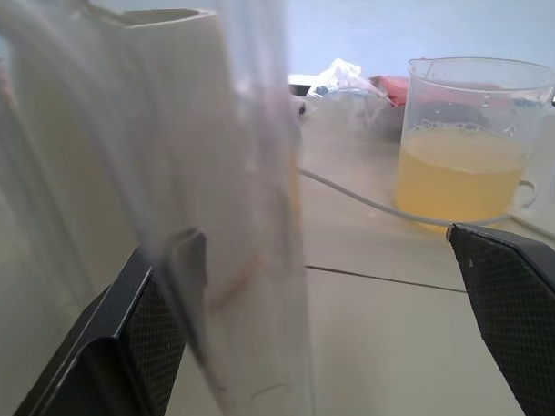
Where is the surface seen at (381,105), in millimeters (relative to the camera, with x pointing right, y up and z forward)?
(108, 107, 376)

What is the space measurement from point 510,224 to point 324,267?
15.2 cm

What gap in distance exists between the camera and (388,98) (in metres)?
0.38

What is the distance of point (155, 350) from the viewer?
67 mm

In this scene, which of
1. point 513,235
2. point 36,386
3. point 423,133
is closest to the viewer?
point 36,386

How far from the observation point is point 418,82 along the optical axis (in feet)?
0.79

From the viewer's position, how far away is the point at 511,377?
0.07 m

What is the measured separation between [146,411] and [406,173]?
24.5cm

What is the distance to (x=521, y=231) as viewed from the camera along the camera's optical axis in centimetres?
26.4

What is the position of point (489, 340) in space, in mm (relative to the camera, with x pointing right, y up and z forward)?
(48, -30, 81)

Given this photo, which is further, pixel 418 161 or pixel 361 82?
pixel 361 82

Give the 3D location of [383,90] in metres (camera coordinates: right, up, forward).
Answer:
(0.113, 0.125, 0.386)

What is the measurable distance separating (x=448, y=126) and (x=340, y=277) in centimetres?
12.6

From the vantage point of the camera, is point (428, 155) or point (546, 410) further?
point (428, 155)

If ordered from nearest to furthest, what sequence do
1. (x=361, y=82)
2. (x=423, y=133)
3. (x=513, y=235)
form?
(x=513, y=235) → (x=423, y=133) → (x=361, y=82)

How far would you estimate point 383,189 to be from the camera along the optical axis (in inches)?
12.27

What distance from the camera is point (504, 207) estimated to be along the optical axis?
0.27m

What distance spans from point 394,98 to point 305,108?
11.7cm

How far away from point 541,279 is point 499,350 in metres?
0.02

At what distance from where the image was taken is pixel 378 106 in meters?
0.38

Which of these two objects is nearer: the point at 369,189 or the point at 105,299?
the point at 105,299

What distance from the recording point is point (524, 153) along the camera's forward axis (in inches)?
9.52
